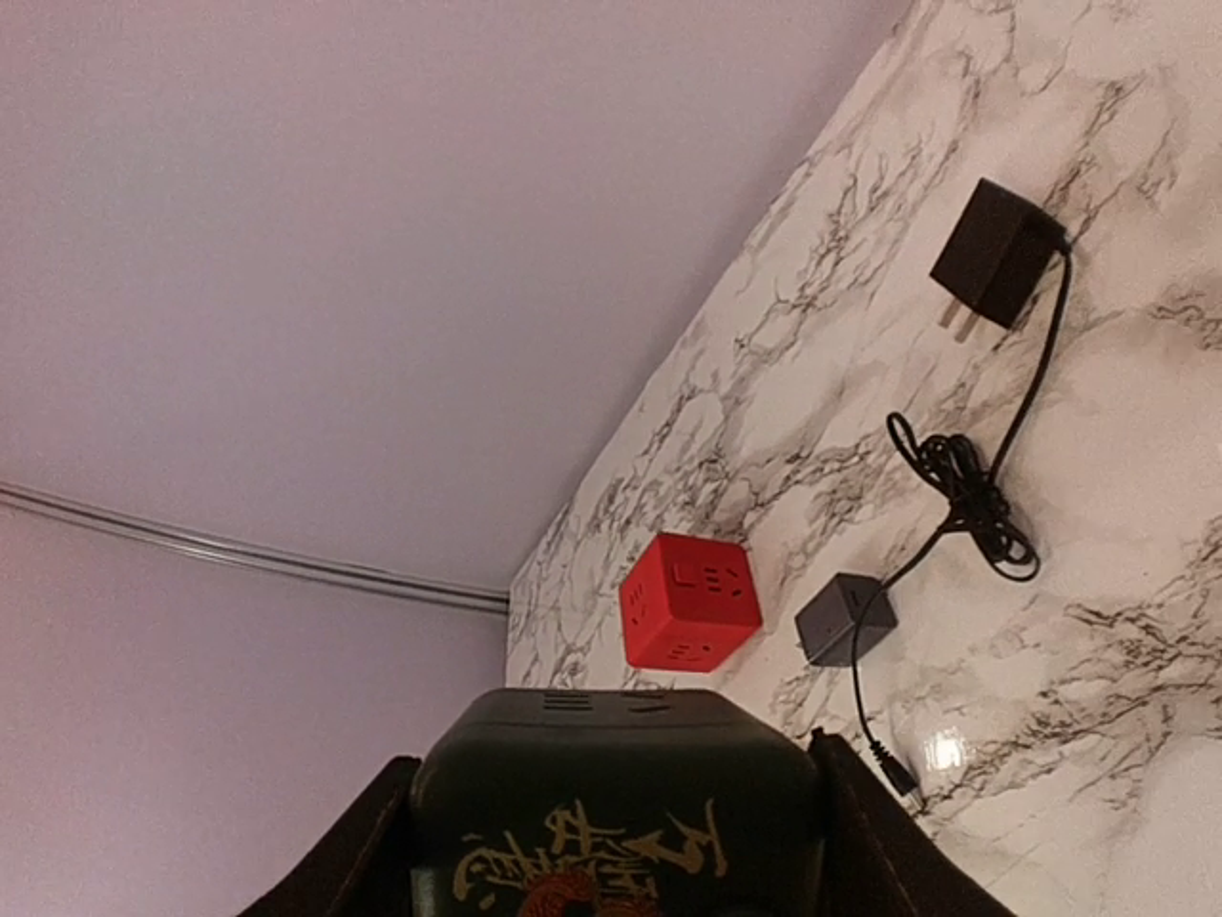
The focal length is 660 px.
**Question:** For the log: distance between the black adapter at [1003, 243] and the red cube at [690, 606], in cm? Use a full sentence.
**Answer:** Measured point to point, the black adapter at [1003, 243] and the red cube at [690, 606] are 23.4 cm apart.

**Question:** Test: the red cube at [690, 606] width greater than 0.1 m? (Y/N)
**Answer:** N

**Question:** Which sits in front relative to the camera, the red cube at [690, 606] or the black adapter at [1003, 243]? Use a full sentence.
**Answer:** Of the red cube at [690, 606] and the black adapter at [1003, 243], the shallower in depth is the black adapter.

